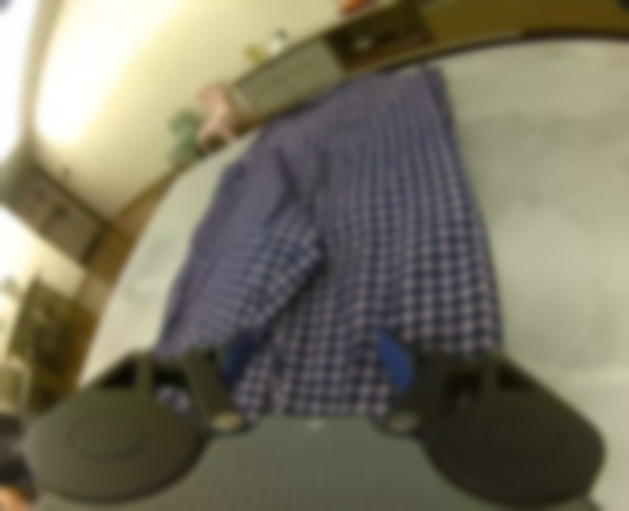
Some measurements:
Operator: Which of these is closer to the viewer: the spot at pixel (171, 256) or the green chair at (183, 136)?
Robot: Of the green chair at (183, 136) and the spot at pixel (171, 256), the one nearer the lens is the spot at pixel (171, 256).
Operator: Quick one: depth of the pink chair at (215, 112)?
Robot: The z-distance from the camera to the pink chair at (215, 112) is 77.8 inches.
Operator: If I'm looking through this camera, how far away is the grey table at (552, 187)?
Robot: The camera sees the grey table at (552, 187) at a depth of 5.4 inches.
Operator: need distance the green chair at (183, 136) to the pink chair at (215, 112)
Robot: A string stretched from the green chair at (183, 136) to the pink chair at (215, 112) would measure 13.9 inches.
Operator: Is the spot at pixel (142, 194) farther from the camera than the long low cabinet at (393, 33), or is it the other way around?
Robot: In this photo, of the spot at pixel (142, 194) and the long low cabinet at (393, 33), the more distant one is the spot at pixel (142, 194).
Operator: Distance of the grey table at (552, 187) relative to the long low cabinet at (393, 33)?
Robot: The long low cabinet at (393, 33) and the grey table at (552, 187) sit about 60.8 inches from each other.
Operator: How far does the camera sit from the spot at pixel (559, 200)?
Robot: The distance between the lens and the spot at pixel (559, 200) is 5.1 inches.
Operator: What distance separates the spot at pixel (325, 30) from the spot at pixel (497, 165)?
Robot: The actual distance between the spot at pixel (325, 30) and the spot at pixel (497, 165) is close to 55.7 inches.
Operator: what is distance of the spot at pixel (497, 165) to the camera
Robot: The spot at pixel (497, 165) appears at a camera distance of 6.8 inches.
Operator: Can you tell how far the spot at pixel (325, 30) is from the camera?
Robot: The depth of the spot at pixel (325, 30) is 44.6 inches.
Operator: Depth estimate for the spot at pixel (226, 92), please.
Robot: The spot at pixel (226, 92) has a depth from the camera of 74.2 inches.
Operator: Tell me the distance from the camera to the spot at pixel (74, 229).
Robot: The depth of the spot at pixel (74, 229) is 141.0 inches.
